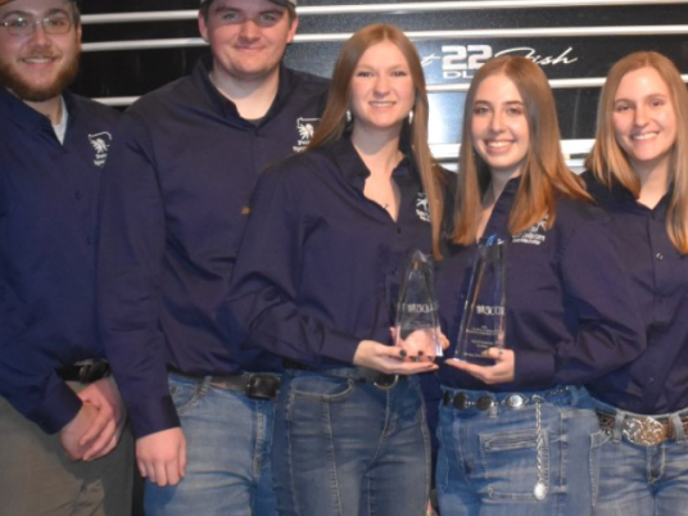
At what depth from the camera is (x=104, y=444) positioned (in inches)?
137

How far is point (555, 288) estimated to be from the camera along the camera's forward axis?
10.2 ft

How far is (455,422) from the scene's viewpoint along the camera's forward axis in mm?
3094

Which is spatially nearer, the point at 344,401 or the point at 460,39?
the point at 344,401

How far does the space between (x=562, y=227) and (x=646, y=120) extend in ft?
1.20

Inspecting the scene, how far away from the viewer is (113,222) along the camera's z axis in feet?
10.7

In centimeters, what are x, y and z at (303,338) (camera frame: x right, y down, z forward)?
(-9, 19, 304)

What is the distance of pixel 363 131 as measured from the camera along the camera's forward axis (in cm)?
324

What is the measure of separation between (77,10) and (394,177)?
1.13 m

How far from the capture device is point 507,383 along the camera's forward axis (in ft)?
9.91

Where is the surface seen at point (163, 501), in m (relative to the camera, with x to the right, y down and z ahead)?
(-0.44, 0.59, 3.21)

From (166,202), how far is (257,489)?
764 mm

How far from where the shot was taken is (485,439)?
3028 mm

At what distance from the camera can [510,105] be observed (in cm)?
312

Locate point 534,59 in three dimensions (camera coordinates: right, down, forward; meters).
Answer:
(0.61, -0.64, 4.08)

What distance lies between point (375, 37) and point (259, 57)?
34 cm

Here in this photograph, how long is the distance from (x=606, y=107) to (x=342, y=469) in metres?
1.14

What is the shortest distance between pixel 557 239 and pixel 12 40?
162 cm

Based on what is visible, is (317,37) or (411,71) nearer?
(411,71)

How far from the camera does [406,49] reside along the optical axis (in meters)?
3.18

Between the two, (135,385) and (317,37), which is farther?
(317,37)
